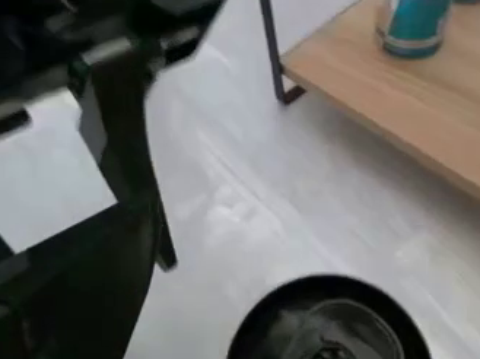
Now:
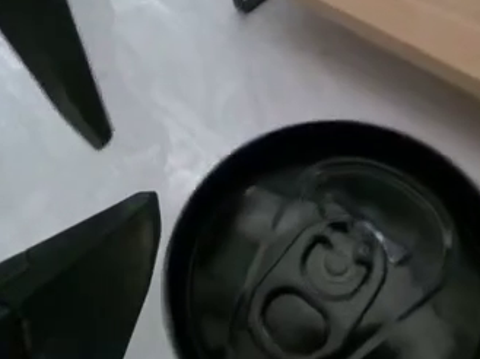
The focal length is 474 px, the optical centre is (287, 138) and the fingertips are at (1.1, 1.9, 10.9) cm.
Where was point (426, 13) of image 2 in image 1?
[438, 121]
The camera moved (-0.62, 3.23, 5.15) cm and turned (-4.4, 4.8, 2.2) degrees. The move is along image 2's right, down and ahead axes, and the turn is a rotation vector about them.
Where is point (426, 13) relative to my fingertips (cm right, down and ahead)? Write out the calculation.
In image 1: (438, 121)
Lens distortion: small
With the camera's turn undone = (438, 121) rotated by (4.4, -4.8, -2.2) degrees = (395, 80)
Disparity in y = 80 - 13 = 67 px
Pixels from centre = 80 - 138 = -58 px
Depth = (focal length · move down - pixels from centre · move ahead) / disparity = (474 · 3.23 - (-58) · 5.15) / 67 = (1531.02 - (-298.7)) / 67 = 1829.72 / 67 = 27.3 cm
Right of the camera = (x - centre x) · depth / focal length = (426 - 287) · 27.3 / 474 = 8.0 cm
Down from the camera = (y - centre y) · depth / focal length = (13 - 138) · 27.3 / 474 = -7.2 cm
Offset = (right, down, depth) - fingertips = (8.0, -7.2, 27.3) - (1.1, 1.9, 10.9) = (6.9, -9.1, 16.4) cm
Between the fingers? no
